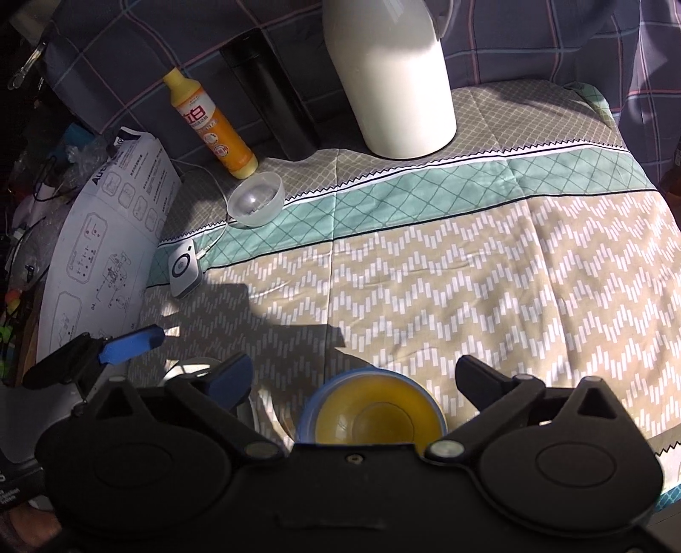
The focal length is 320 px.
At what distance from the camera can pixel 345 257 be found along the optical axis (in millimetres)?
369

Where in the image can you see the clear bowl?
[256, 199]

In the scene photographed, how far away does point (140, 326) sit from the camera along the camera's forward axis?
0.441 m

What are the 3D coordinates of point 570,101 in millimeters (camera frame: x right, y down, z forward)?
(367, -302, 377)

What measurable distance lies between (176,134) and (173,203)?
0.491 ft

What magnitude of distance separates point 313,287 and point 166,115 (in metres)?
0.467

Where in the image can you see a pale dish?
(194, 368)

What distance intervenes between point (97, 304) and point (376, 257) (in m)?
0.435

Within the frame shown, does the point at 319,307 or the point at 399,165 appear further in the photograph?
the point at 399,165

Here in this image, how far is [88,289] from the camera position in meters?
0.362

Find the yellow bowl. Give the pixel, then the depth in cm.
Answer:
(375, 413), 23.3 cm

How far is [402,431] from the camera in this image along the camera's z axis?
226 mm

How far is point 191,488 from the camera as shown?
41 millimetres

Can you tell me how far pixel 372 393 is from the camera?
22.9cm

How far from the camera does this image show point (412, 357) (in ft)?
0.941

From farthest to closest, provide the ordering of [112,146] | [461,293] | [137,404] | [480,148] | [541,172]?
1. [112,146]
2. [480,148]
3. [541,172]
4. [461,293]
5. [137,404]

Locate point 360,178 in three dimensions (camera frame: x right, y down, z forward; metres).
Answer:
(0.010, -0.140, 0.419)

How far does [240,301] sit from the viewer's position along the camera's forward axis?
39.0 cm

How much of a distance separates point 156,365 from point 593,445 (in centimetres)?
49.4

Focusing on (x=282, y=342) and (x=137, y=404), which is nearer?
(x=137, y=404)
